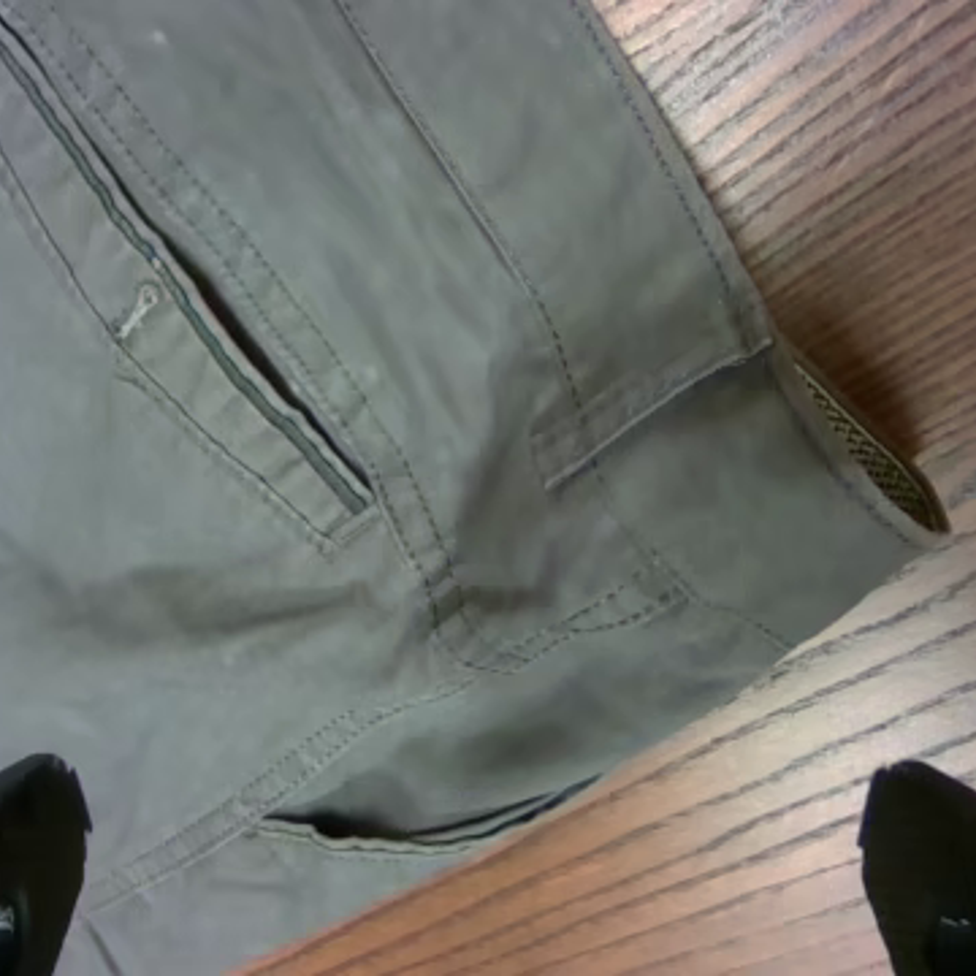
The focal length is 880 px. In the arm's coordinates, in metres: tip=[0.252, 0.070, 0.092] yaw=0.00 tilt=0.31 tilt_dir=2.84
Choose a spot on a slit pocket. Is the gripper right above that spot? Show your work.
Slit pocket: pixel (199, 342)
Where the gripper would land: (592, 549)
Error right in the image ≈ -0.099 m
Error up in the image ≈ 0.027 m
Image right, in the arm's axes = (cos(yaw), sin(yaw)) = (cos(0.00), sin(0.00)) = (1.000, 0.000)
Image up, in the arm's axes = (-sin(yaw), cos(yaw)) = (0.000, 1.000)
Move = error right * image right + error up * image up = -0.099 * (1.000, 0.000) + 0.027 * (0.000, 1.000) = (-0.099, 0.027) m
Target = tip + move = (0.252, 0.070) + (-0.099, 0.027) = (0.153, 0.097) m
Length of the move = sqrt((-0.099)^2 + 0.027^2) = 0.103 m
Lined up (within 0.02 m)? 0.103 >= 0.02, so no
